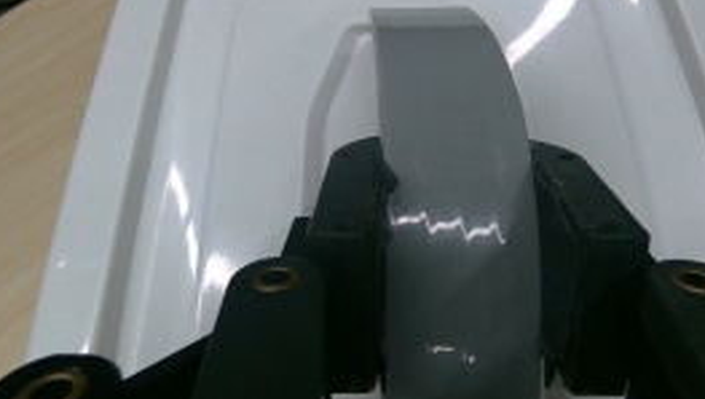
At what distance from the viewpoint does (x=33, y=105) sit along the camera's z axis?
339mm

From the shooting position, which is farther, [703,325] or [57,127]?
[57,127]

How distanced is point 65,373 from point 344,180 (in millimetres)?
47

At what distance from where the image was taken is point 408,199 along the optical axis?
9.7cm

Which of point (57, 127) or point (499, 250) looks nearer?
point (499, 250)

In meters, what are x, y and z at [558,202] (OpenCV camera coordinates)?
(0.032, 0.000, 0.088)

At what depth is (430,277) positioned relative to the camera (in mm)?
93

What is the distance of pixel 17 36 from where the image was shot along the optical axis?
1.191 ft

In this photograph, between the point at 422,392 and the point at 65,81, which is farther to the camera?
the point at 65,81

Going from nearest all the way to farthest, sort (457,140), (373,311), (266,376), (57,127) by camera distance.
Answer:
1. (266,376)
2. (373,311)
3. (457,140)
4. (57,127)

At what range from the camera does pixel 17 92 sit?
345 millimetres

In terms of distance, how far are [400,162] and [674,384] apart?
5.6 cm

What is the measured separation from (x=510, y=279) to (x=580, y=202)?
0.056ft

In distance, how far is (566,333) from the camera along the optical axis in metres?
0.08

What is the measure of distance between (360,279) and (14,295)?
0.861ft

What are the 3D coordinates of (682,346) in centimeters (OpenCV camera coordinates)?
(3.6, 1.6, 6.1)

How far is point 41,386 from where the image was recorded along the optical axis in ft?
0.22

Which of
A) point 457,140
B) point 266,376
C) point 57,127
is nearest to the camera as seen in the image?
point 266,376

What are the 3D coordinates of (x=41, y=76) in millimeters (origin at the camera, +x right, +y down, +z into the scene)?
(-178, -72, 346)

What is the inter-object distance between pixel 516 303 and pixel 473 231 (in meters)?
0.01

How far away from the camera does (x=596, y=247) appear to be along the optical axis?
7.6 cm

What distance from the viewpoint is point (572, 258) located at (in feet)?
0.26

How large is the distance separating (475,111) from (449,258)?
3.5cm
